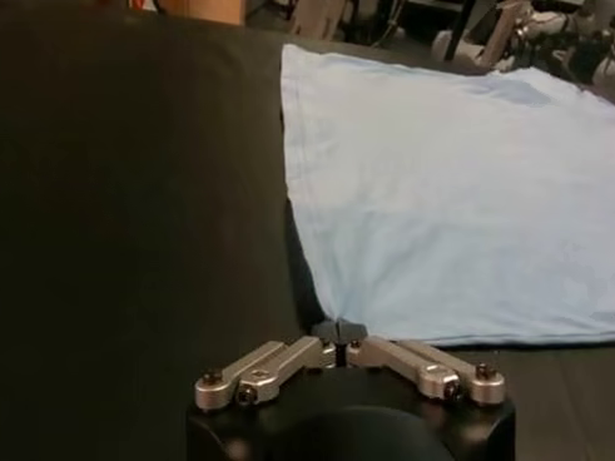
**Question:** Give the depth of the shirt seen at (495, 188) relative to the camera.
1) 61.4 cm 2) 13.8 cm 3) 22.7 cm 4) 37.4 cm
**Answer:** 4

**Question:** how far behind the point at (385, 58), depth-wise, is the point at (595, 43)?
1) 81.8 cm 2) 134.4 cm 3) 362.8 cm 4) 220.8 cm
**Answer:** 1

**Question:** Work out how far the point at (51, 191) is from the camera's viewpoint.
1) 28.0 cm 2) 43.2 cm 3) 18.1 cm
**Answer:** 1

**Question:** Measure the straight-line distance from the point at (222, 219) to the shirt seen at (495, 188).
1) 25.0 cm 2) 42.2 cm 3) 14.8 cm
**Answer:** 1

